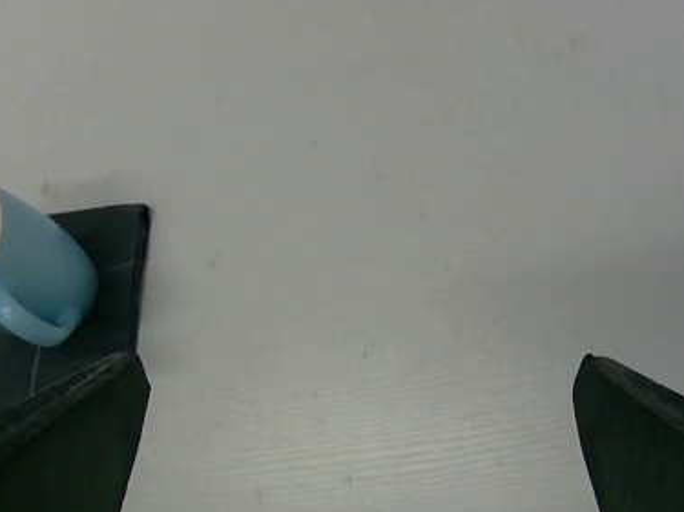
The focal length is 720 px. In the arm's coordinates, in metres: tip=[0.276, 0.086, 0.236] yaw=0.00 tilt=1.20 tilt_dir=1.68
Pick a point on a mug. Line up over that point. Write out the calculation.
Mug: pixel (24, 281)
Where the gripper would land: (499, 455)
Offset right in the image ≈ -0.241 m
Offset up in the image ≈ 0.092 m
Image right, in the arm's axes = (cos(yaw), sin(yaw)) = (cos(0.00), sin(0.00)) = (1.000, 0.000)
Image up, in the arm's axes = (-sin(yaw), cos(yaw)) = (0.000, 1.000)
Move = offset right × image right + offset up × image up = -0.241 × (1.000, 0.000) + 0.092 × (0.000, 1.000) = (-0.241, 0.092) m
Goal = tip + move = (0.276, 0.086) + (-0.241, 0.092) = (0.035, 0.178) m
Distance to move = √((-0.241)² + 0.092²) = 0.258 m
Lined up before moving (within 0.02 m)? 0.258 ≥ 0.02, so no
